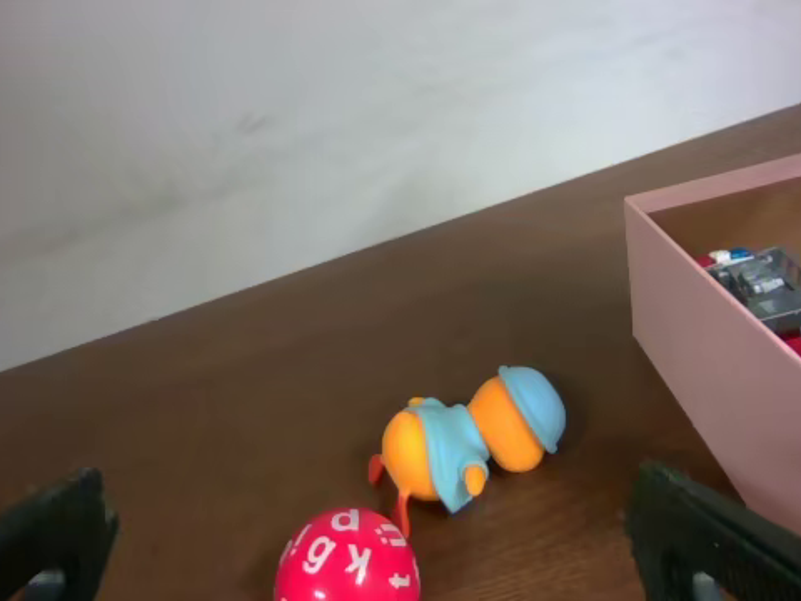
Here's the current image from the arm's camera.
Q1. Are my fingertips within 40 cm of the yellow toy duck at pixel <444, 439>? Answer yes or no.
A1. yes

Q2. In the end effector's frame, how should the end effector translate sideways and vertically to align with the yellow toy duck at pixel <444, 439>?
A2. 3.7 cm right / 11.9 cm down

